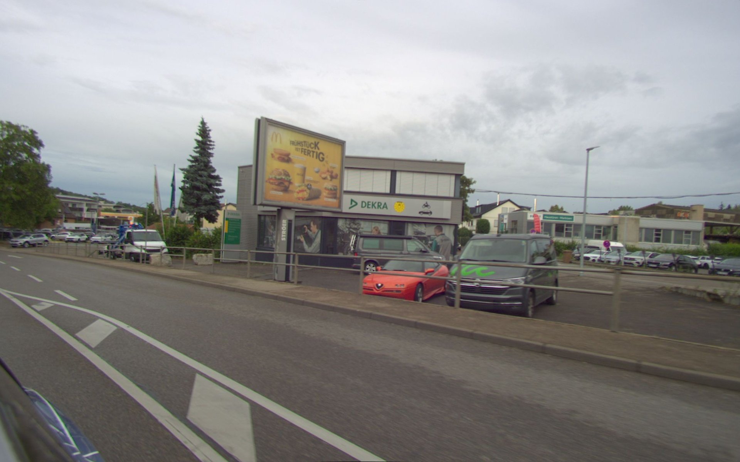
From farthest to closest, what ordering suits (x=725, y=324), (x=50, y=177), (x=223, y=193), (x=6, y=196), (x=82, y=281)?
1. (x=50, y=177)
2. (x=6, y=196)
3. (x=223, y=193)
4. (x=82, y=281)
5. (x=725, y=324)

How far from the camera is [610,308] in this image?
34.2 feet

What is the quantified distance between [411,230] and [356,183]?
164 inches

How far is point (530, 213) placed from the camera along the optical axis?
59.6m

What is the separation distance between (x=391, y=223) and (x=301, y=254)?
12177mm

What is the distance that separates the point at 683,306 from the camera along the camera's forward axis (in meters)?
10.7

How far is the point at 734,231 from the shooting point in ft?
205

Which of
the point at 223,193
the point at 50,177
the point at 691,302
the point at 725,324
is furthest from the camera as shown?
the point at 50,177

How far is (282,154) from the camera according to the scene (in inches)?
520

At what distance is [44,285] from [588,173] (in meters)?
22.1

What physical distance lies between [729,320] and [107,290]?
15.7 m

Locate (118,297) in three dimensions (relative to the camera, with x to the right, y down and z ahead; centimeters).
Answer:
(-609, 163, 954)

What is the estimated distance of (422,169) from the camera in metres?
22.2

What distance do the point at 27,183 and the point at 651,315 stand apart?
68.4 meters

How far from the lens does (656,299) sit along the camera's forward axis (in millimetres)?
11778

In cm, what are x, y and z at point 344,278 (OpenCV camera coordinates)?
(-89, 218, 1750)

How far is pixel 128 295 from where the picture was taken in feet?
31.8

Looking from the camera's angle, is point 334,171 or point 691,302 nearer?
point 691,302

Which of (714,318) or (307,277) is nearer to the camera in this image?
(714,318)

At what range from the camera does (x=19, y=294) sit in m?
10.1

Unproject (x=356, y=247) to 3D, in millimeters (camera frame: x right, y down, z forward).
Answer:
(-394, 873, 19127)

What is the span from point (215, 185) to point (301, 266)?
86.4 ft

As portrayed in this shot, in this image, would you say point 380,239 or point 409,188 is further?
point 409,188
